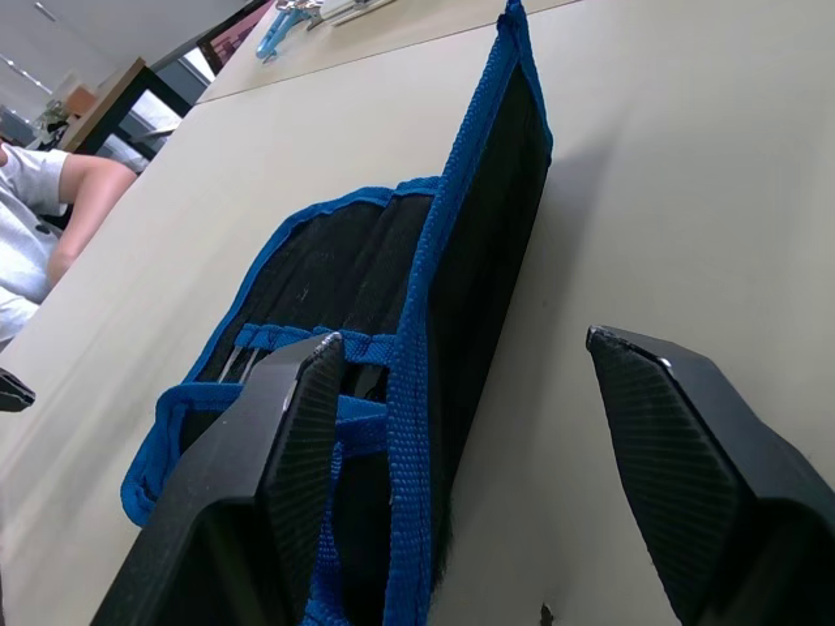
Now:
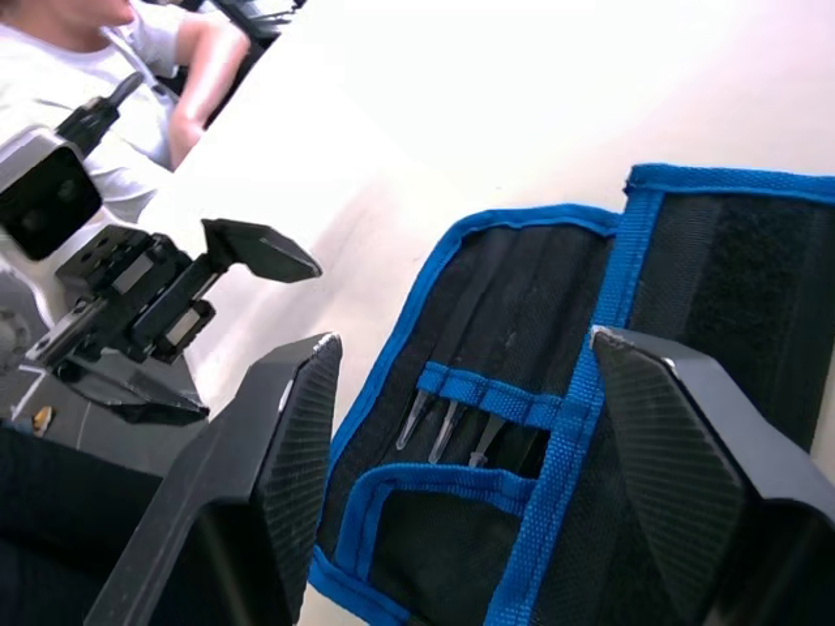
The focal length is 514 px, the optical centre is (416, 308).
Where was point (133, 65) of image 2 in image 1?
[15, 209]
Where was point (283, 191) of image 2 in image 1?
[117, 324]
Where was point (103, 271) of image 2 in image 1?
out of view
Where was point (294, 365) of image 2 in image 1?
on the gripper
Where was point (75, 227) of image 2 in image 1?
out of view
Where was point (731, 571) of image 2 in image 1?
on the gripper
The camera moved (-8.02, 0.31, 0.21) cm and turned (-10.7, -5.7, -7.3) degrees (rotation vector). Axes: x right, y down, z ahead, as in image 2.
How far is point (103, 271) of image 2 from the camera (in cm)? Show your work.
Match in image 1: out of view, so can't triangulate
Depth by eye ≈ 22.5 cm
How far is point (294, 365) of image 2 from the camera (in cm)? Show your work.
Match in image 1: it moves with the camera, so can't triangulate
Depth by eye ≈ 7.9 cm
